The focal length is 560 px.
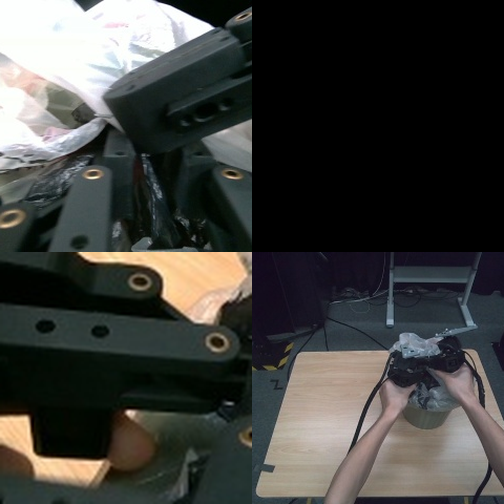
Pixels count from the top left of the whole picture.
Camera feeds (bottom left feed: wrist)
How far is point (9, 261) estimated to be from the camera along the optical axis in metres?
0.10

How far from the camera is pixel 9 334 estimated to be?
0.317 feet

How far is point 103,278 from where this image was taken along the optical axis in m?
0.13

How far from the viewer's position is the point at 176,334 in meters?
0.10

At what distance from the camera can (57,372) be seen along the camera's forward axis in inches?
4.46

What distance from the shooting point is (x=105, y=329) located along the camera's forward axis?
0.10m

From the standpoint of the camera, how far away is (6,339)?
9.6 cm

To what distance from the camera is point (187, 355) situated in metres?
0.10

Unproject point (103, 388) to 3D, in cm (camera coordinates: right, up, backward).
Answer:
(-0.4, -0.2, -11.5)

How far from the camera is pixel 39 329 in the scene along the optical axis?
0.10 meters
